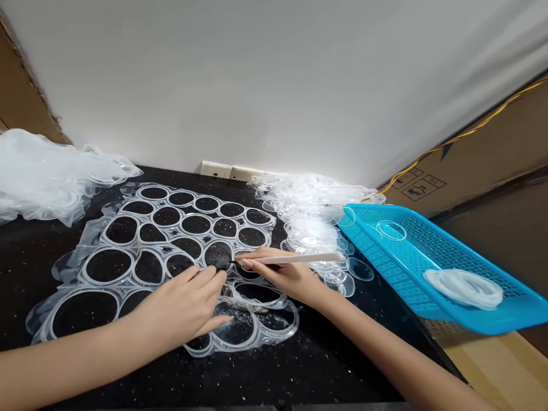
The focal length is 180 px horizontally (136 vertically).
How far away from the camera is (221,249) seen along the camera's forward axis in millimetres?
296

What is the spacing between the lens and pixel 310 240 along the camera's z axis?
379 millimetres

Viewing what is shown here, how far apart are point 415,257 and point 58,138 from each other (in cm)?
85.4

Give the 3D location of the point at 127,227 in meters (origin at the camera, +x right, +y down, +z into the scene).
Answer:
(-0.246, 0.051, 0.252)

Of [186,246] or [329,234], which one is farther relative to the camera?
[329,234]

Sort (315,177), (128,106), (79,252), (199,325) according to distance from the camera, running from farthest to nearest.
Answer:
(315,177) → (128,106) → (79,252) → (199,325)

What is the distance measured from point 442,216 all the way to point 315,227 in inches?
11.42

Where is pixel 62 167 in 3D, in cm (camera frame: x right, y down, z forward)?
(-36.3, -8.8, 23.0)

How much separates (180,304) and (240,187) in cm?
36.9

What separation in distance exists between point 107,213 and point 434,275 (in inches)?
24.28

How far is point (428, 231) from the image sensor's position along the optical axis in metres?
0.489

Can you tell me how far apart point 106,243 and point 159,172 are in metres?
0.274

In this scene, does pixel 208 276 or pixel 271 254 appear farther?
pixel 271 254

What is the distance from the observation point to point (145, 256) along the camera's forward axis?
0.230 meters

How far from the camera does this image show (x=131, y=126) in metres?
0.344

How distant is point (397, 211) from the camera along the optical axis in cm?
51.8

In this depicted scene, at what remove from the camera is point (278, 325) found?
23.8 cm

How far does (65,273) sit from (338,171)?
0.625 meters

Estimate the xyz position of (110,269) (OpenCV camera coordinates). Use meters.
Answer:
(-0.217, 0.116, 0.193)

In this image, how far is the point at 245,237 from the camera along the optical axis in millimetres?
336

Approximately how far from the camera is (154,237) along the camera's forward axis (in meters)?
0.262

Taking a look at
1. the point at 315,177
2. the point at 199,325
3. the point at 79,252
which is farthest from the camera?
the point at 315,177

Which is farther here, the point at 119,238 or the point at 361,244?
the point at 361,244
